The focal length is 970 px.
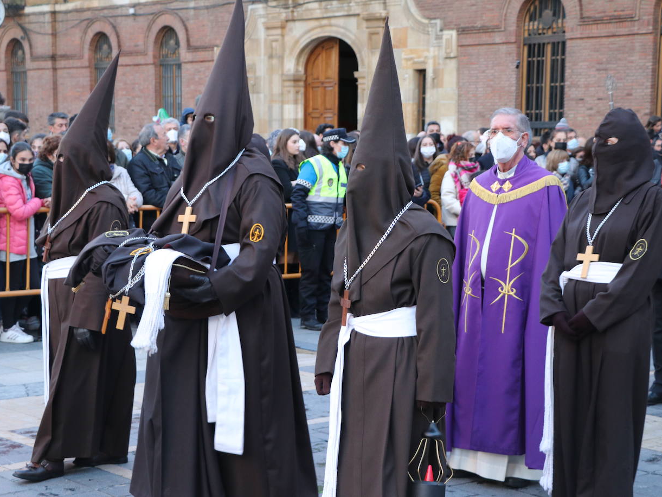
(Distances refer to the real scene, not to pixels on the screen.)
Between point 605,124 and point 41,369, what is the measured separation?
543 cm

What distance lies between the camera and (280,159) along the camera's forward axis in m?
10.7

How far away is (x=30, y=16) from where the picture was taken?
30.1 m

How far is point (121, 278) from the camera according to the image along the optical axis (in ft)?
14.0

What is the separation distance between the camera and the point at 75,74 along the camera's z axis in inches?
1150

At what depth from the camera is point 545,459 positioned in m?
5.30

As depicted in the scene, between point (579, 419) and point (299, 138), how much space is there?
6.70m

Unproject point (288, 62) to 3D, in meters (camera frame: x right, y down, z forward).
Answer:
(-1.04, -4.51, 23.52)

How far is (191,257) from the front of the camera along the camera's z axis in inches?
169

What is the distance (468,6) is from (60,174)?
15866 millimetres

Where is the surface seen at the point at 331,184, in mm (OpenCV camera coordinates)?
(0, -672, 10250)

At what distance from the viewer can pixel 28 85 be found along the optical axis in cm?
3051

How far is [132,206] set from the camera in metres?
10.0

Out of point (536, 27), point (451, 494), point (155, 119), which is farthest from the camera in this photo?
point (536, 27)

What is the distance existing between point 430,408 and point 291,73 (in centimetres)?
2010

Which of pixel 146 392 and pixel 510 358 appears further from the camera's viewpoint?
pixel 510 358

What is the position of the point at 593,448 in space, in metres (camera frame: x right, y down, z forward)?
(1.33, 1.02, 4.95)

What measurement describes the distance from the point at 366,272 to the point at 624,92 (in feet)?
49.9

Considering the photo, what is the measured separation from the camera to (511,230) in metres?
5.74

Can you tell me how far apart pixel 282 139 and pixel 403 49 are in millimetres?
10879

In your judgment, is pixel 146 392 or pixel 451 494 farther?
pixel 451 494

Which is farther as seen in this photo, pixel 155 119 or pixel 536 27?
pixel 536 27

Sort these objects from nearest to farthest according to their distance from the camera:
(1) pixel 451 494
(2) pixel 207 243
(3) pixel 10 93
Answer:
(2) pixel 207 243
(1) pixel 451 494
(3) pixel 10 93
